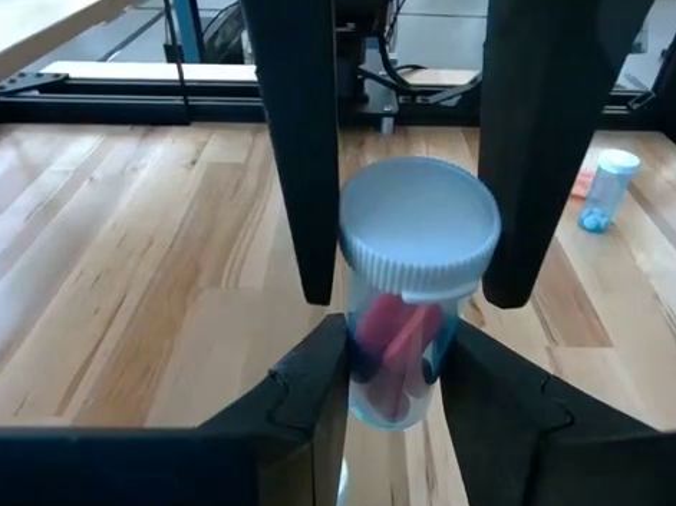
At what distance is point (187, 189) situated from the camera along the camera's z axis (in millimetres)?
408

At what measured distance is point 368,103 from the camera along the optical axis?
49.0 cm

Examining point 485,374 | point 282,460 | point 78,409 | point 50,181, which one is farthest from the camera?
point 50,181

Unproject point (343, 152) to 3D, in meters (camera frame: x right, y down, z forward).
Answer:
(0.006, -0.099, 0.459)

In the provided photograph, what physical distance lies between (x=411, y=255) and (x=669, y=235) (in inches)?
15.14

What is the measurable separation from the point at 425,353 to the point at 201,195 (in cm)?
35.1

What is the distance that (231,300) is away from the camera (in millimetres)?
306

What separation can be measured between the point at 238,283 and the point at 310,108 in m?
0.260

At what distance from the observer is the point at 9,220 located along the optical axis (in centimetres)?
37.5

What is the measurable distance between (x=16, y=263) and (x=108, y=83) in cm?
29.4

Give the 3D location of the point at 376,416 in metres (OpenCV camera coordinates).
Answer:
(0.009, 0.037, 0.104)

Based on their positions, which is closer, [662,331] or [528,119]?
[528,119]

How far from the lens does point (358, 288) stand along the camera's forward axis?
76mm

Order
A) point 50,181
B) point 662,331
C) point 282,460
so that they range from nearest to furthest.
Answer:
1. point 282,460
2. point 662,331
3. point 50,181

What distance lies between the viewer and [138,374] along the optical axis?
262mm

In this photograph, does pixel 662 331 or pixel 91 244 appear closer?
pixel 662 331

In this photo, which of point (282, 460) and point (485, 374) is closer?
point (282, 460)

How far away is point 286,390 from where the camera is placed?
0.225 feet

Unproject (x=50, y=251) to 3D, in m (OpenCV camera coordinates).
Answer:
(-0.208, -0.001, 0.344)

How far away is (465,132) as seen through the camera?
496 mm

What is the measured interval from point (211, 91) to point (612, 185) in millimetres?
424

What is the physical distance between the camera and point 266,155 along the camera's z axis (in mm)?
457

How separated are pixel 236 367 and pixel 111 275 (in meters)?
0.124
